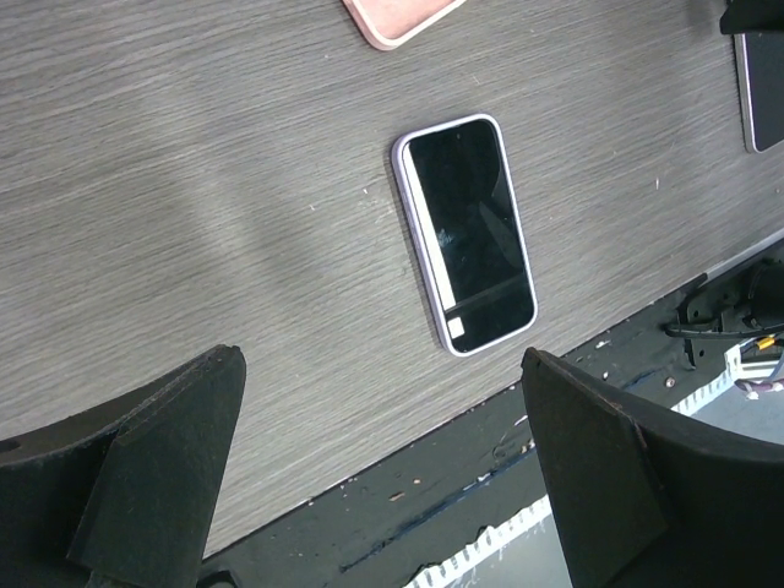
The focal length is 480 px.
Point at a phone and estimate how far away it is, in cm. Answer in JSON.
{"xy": [450, 165], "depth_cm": 30.2}
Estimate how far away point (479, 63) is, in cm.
31.0
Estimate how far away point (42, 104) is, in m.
0.225
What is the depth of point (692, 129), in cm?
39.4
